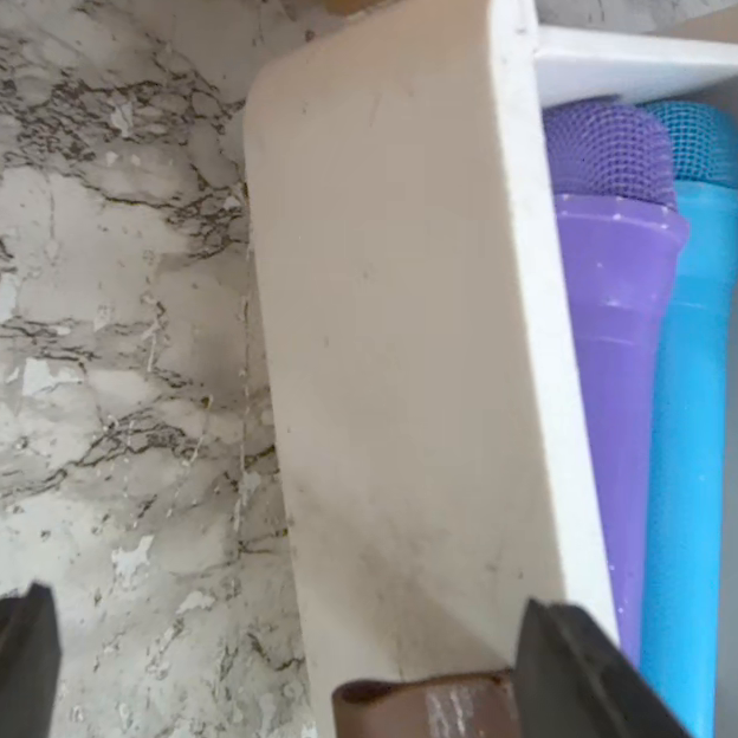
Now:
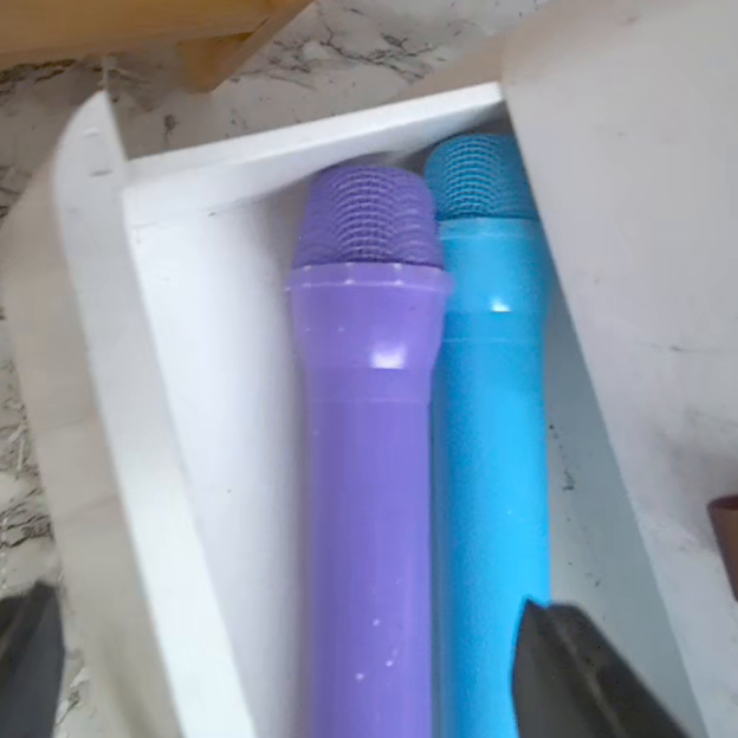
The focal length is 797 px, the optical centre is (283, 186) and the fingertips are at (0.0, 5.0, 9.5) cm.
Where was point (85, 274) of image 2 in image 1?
[510, 134]
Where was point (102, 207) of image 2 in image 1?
[521, 67]
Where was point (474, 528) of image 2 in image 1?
[665, 489]
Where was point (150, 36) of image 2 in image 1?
out of view
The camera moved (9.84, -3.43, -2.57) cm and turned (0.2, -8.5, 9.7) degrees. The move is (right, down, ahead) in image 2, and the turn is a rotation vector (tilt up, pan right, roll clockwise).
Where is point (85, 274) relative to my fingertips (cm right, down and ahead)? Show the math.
Same point in image 1: (510, 134)
Lens distortion: small
With the camera's turn undone = (510, 134) rotated by (-0.2, 8.5, -9.7) degrees = (631, 84)
Shift in x = 631 - 85 = 546 px
Pixels from centre = 631 - 283 = 348 px
Depth = (focal length * move right - pixels from centre * move ahead) / shift = (797 * 9.84 - 348 * (-2.57)) / 546 = (7842.48 - (-894.36)) / 546 = 8736.84 / 546 = 16.0 cm
Right of the camera = (x - centre x) * depth / focal length = (85 - 283) * 16.0 / 797 = -4.0 cm
Down from the camera = (y - centre y) * depth / focal length = (274 - 186) * 16.0 / 797 = 1.8 cm
From the fingertips = (right, down, depth) - fingertips = (-4.0, 1.8, 16.0) - (0.0, 5.0, 9.5) = (-4.0, -3.2, 6.5) cm
Between the fingers? no
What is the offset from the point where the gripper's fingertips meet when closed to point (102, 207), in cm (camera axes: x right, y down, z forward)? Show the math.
Same point in image 1: (521, 67)
Lens distortion: small
With the camera's turn undone = (521, 67) rotated by (-0.2, 8.5, -9.7) degrees = (631, 12)
Shift in x = 631 - 102 = 529 px
Pixels from centre = 631 - 283 = 348 px
Depth = (focal length * move right - pixels from centre * move ahead) / shift = (797 * 9.84 - 348 * (-2.57)) / 529 = (7842.48 - (-894.36)) / 529 = 8736.84 / 529 = 16.5 cm
Right of the camera = (x - centre x) * depth / focal length = (102 - 283) * 16.5 / 797 = -3.7 cm
Down from the camera = (y - centre y) * depth / focal length = (207 - 186) * 16.5 / 797 = 0.4 cm
From the fingertips = (right, down, depth) - fingertips = (-3.7, 0.4, 16.5) - (0.0, 5.0, 9.5) = (-3.7, -4.6, 7.0) cm
Between the fingers? no
